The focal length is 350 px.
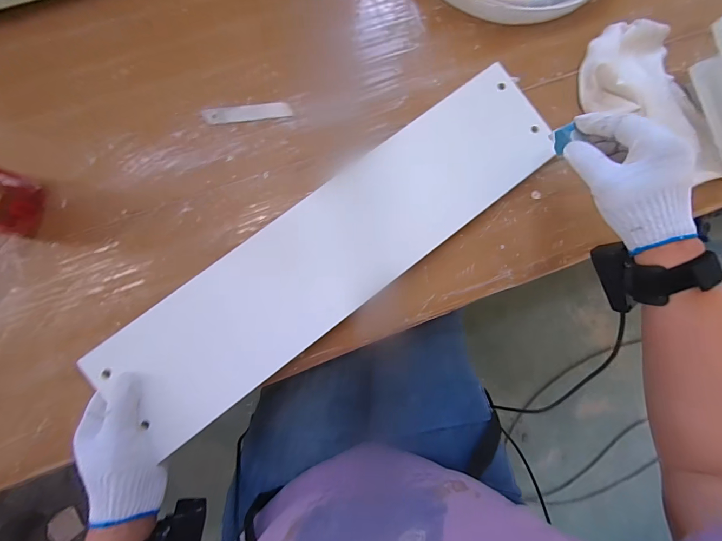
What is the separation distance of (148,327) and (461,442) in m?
0.384

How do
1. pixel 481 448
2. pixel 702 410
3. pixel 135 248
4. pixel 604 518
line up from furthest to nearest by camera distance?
pixel 604 518 → pixel 481 448 → pixel 135 248 → pixel 702 410

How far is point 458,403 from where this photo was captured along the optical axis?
0.455 metres

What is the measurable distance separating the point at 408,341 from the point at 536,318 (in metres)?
1.037

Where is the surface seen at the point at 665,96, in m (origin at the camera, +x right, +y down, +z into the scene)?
(0.361, -0.207, 0.413)

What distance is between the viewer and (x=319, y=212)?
0.382 meters

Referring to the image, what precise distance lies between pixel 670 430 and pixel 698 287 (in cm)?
13.7

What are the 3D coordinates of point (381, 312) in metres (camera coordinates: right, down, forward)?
(0.024, 0.049, 0.399)

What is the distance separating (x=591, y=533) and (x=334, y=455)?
137.2cm

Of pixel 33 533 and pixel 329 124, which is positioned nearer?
pixel 329 124

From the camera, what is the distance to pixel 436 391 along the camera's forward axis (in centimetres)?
45.9

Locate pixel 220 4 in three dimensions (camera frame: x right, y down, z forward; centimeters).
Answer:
(-16.5, -31.3, 40.9)

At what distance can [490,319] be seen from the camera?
1174mm

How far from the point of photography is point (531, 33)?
434 mm

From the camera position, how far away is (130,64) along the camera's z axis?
1.319 ft

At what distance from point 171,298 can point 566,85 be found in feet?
1.719

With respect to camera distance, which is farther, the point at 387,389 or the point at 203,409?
the point at 387,389

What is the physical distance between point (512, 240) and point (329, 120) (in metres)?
0.257

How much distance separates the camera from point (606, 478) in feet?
4.111

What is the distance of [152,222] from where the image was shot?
0.390 metres

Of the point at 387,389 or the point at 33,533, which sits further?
the point at 33,533

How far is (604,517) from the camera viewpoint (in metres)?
1.239

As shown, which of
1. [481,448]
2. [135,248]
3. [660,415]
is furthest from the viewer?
[481,448]
